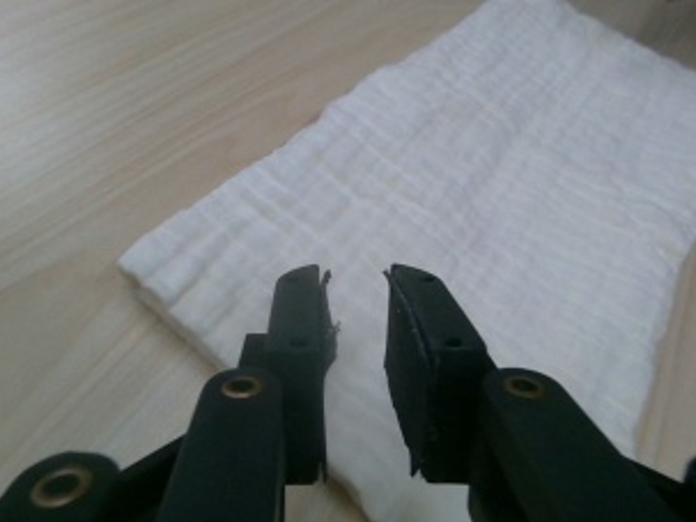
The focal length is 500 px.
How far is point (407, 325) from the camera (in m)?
0.088
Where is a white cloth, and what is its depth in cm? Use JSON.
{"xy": [508, 166], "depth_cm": 21.1}
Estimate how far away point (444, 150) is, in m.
0.212
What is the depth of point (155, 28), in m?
0.234
